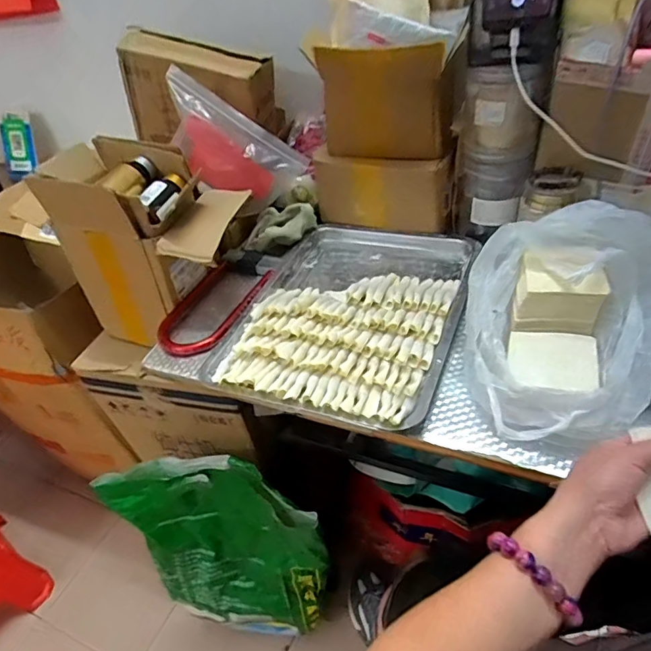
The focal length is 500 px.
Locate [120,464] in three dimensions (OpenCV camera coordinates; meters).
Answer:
(-0.464, 0.317, 1.106)

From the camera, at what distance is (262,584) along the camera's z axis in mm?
891

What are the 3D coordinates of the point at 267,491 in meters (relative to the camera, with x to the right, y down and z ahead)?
(-0.089, 0.255, 0.743)

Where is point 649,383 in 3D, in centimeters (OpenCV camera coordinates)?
(32.4, 5.9, 49.6)

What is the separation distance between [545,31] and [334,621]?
115.7 cm

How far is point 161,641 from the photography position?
1.071 metres

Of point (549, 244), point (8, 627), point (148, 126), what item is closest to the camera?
point (549, 244)

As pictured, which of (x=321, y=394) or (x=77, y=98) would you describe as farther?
(x=77, y=98)

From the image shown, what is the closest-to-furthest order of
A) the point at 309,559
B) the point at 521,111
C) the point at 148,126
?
the point at 521,111 < the point at 309,559 < the point at 148,126

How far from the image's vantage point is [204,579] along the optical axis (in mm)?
887

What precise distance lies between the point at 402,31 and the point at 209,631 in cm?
119.9

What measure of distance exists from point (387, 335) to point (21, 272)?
102.5cm

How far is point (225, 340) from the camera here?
0.683 meters

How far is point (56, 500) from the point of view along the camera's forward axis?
1.450m

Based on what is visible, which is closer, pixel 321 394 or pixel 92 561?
pixel 321 394

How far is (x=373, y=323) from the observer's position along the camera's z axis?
2.095 ft

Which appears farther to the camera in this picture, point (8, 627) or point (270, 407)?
point (8, 627)

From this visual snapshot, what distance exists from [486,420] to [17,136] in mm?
1441

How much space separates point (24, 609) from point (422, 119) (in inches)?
54.69

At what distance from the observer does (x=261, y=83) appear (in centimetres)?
87.5

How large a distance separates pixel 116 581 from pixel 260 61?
3.943ft

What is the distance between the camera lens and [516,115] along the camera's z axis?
2.161ft

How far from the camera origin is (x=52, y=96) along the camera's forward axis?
1.331m
